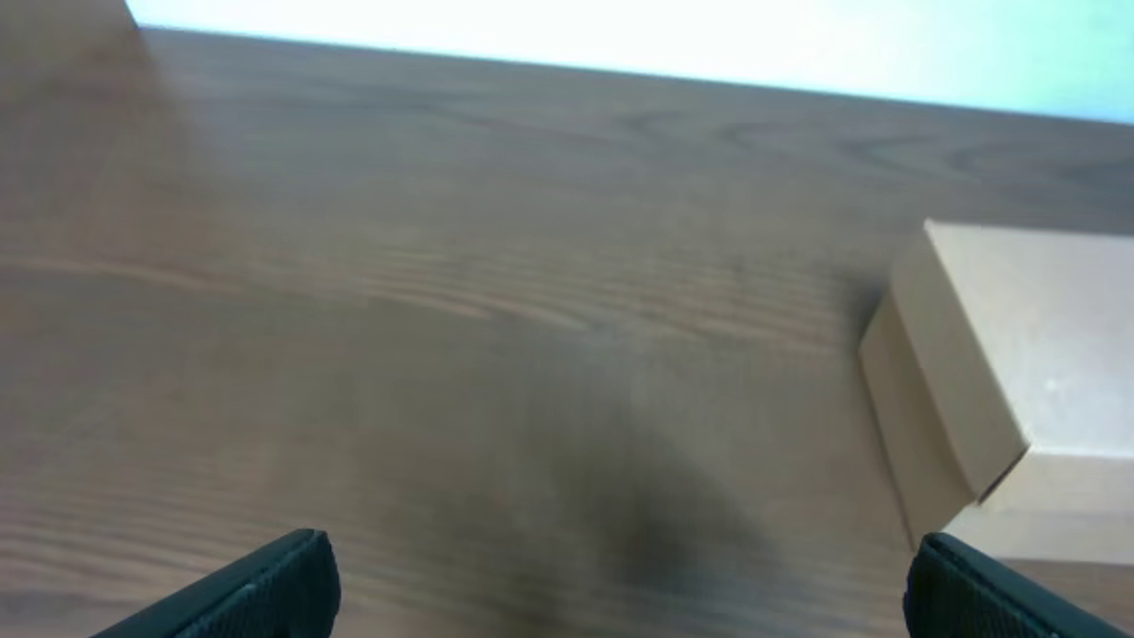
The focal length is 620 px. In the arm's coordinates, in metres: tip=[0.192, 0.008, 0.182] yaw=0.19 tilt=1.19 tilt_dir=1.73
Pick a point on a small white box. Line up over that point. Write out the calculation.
Small white box: at (1044, 343)
Spot straight below the gripper: below the picture
Gap right in the picture ≈ 0.184 m
Gap up in the picture ≈ 0.134 m
Picture right, in the arm's axes = (cos(yaw), sin(yaw)) = (cos(0.19), sin(0.19)) = (0.982, 0.189)
Picture up, in the arm's axes = (-sin(yaw), cos(yaw)) = (-0.189, 0.982)
Move = gap right × picture right + gap up × picture up = 0.184 × (0.982, 0.189) + 0.134 × (-0.189, 0.982) = (0.155, 0.166) m
Goal = tip + move = (0.192, 0.008) + (0.155, 0.166) = (0.347, 0.174) m
Distance to move = √(0.155² + 0.166²) = 0.227 m
Already lined up (within 0.02 m)? 0.227 ≥ 0.02, so no
